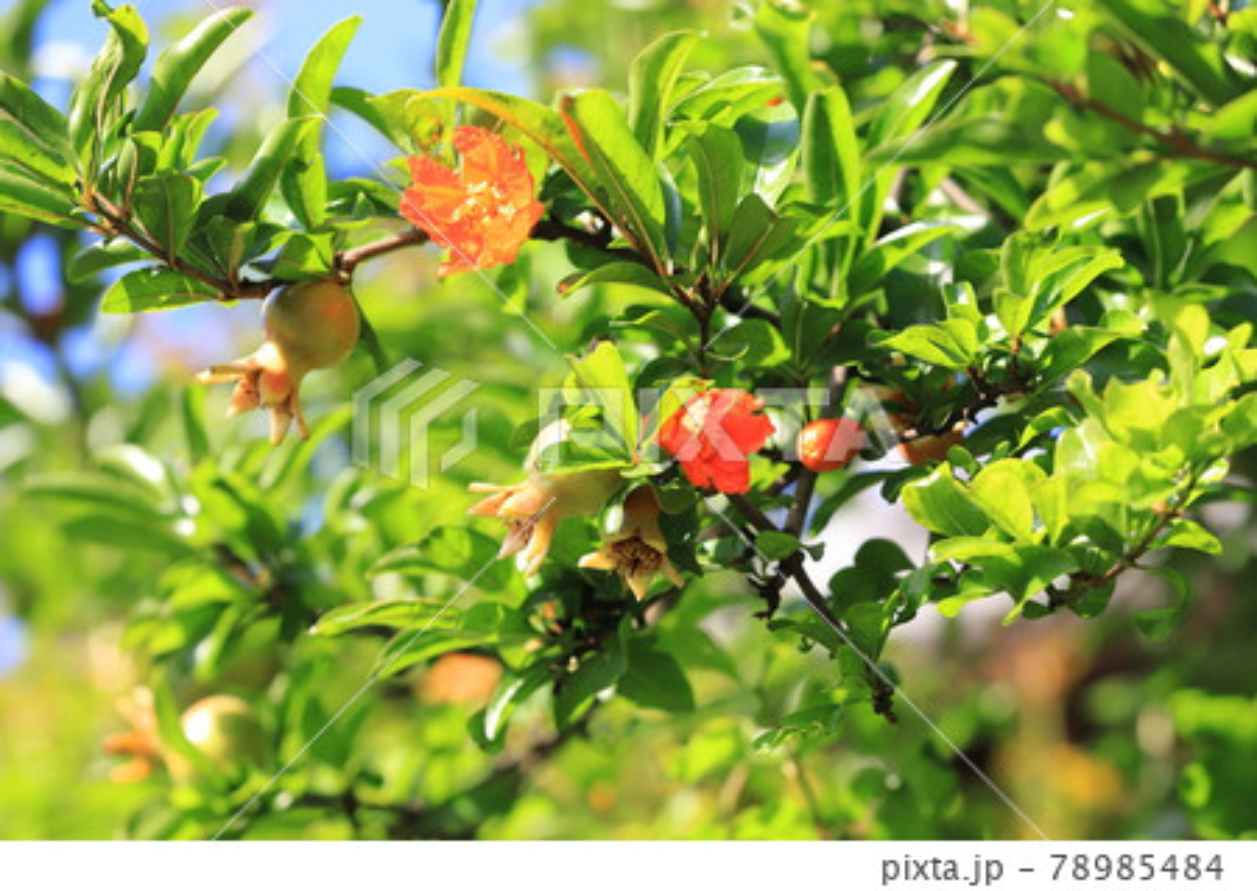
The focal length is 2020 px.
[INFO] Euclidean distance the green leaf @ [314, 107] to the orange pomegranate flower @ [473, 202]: 68 millimetres
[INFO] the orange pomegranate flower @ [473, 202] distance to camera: 651 millimetres
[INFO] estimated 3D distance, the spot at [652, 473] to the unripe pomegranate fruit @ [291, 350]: 138 millimetres
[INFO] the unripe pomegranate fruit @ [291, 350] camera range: 678 millimetres
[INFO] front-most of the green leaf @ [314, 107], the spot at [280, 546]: the green leaf @ [314, 107]
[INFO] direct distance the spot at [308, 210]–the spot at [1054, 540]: 264 millimetres
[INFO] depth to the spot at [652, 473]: 624 millimetres
